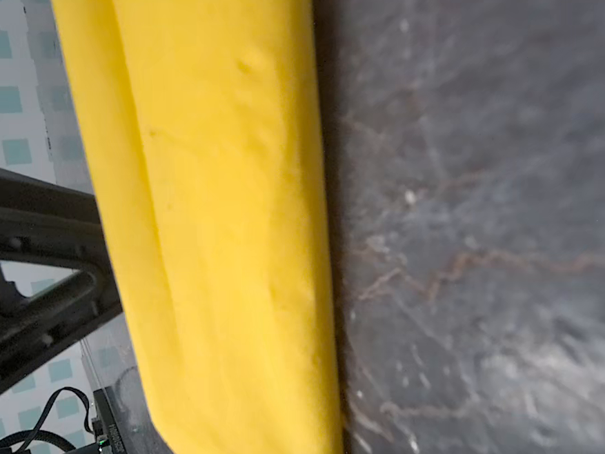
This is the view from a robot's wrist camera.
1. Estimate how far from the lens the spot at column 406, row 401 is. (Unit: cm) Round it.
7
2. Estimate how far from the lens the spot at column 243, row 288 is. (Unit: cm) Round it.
9
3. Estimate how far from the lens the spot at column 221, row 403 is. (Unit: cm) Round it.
11
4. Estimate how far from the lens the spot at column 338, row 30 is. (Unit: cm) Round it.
7
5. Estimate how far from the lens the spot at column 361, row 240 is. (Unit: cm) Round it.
7
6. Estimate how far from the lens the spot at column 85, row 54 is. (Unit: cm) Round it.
11
